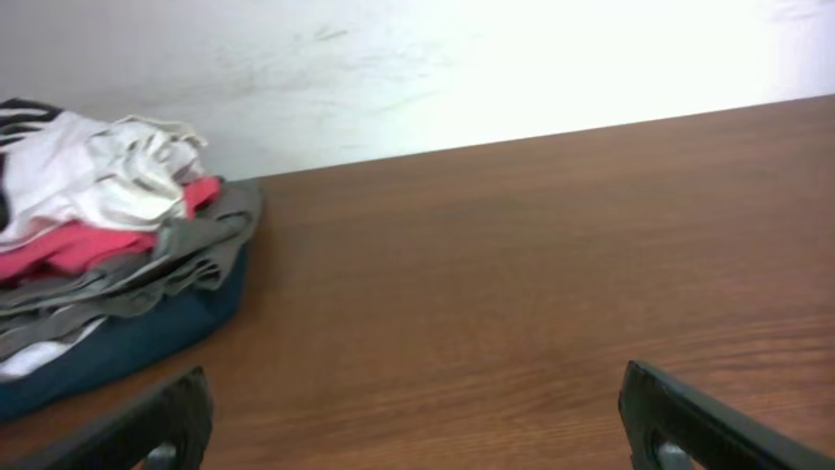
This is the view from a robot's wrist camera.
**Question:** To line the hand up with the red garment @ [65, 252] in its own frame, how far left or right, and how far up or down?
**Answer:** It's 25.8 cm left and 7.4 cm down in the gripper's frame.

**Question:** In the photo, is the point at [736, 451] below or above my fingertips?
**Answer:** The point at [736, 451] appears below the fingertips in the photo.

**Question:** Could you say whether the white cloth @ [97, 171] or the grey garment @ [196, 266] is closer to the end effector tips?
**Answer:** My pick is the grey garment.

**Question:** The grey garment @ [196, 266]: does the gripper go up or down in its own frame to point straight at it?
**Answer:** Move the gripper down.

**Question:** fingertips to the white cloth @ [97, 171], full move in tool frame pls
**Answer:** Measured from the fingertips in the end effector's frame, the white cloth @ [97, 171] lies 25.8 cm left, 3.0 cm down and 25.3 cm forward.

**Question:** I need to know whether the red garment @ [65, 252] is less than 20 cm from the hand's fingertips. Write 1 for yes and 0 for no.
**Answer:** 0

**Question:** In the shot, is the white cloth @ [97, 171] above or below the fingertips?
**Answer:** In the shot, the white cloth @ [97, 171] is above the fingertips.

